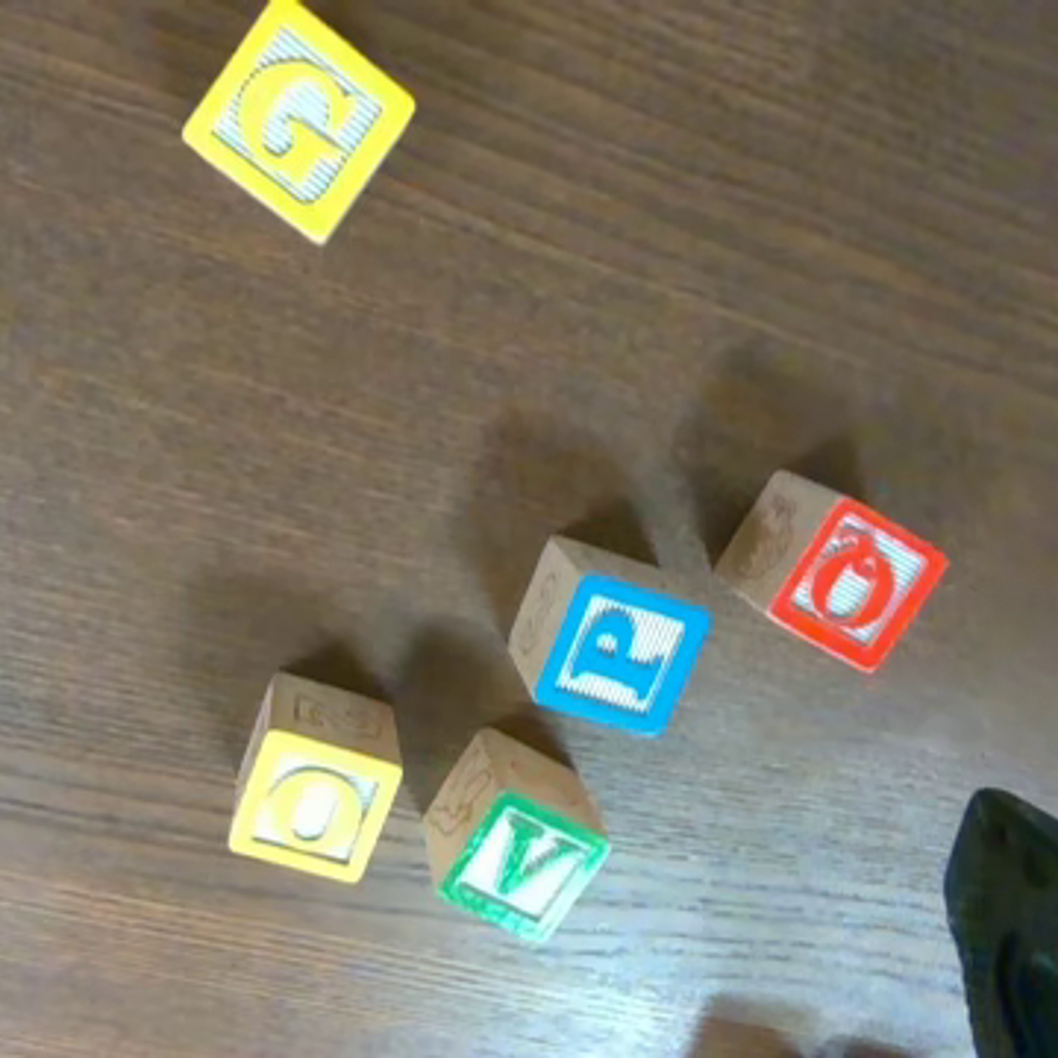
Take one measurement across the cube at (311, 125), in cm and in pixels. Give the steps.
Actual size ≈ 3.0 cm
Opposite edges: (230, 64), (373, 172)
Apparent size = √((373 − 230)² + (172 − 64)²) = 179 px
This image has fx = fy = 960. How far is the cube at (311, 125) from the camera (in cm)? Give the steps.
Depth = focal length × actual size ÷ apparent size = 960 × 3.0 ÷ 179 = 16.1 cm
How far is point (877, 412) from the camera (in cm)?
22.4
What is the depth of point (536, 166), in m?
0.203
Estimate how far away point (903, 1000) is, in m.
0.270
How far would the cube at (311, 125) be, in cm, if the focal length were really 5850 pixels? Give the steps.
Depth = focal length × actual size ÷ apparent size = 5850 × 3.0 ÷ 179 = 98.0 cm
